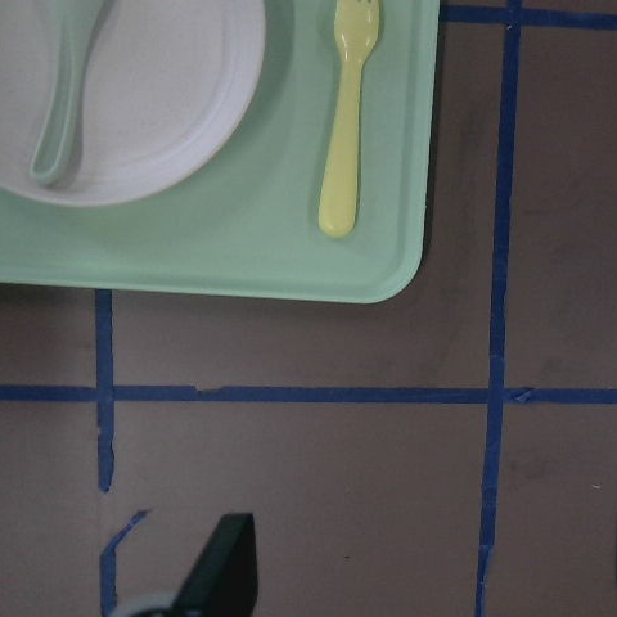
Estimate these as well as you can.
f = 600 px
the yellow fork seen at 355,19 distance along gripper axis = 20.9cm
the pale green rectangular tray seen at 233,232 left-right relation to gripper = left
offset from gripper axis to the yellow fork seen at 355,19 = 3.3cm to the left, then 20.7cm up
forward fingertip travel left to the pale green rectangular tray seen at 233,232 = 20.9cm
